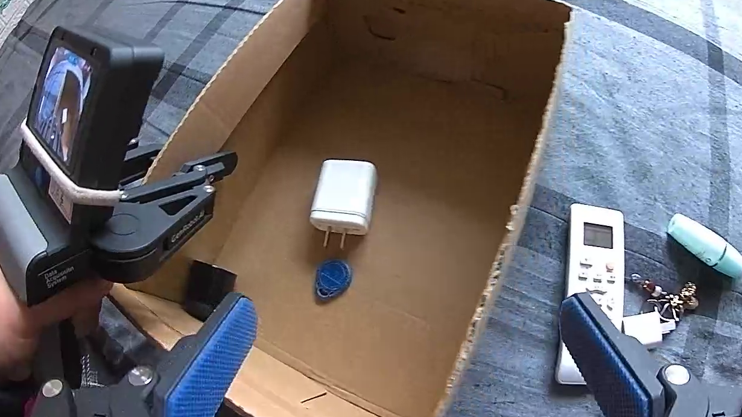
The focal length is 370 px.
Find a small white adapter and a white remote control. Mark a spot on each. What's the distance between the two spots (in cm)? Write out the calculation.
Small white adapter: at (342, 207), depth ≈ 26.3 cm
White remote control: at (596, 232), depth ≈ 25.6 cm
Offset in the image plane ≈ 19.1 cm
Depth offset = 26.3 - 25.6 = 0.7 cm
Straight-line distance = √(offset in the image plane² + depth offset²) = √(19.1² + 0.7²) = 19.1 cm
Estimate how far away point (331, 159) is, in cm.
28.0
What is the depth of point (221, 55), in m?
0.382
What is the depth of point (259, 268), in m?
0.276
